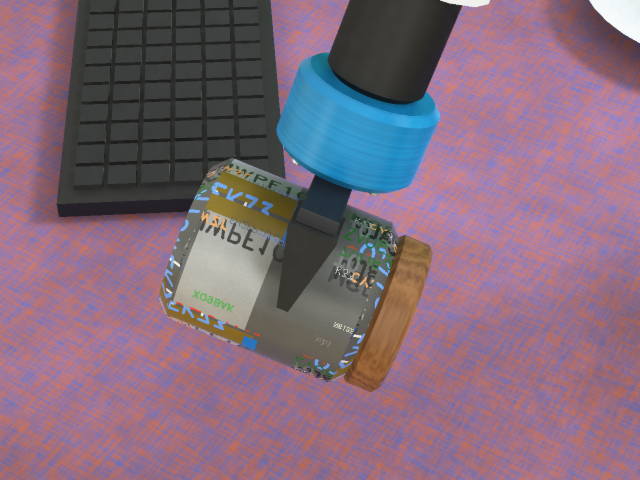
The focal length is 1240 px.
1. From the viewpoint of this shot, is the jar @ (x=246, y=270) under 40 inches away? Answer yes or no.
Yes.
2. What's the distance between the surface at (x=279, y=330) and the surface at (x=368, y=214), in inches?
2.5 inches.
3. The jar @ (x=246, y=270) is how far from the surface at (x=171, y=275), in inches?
1.2 inches.
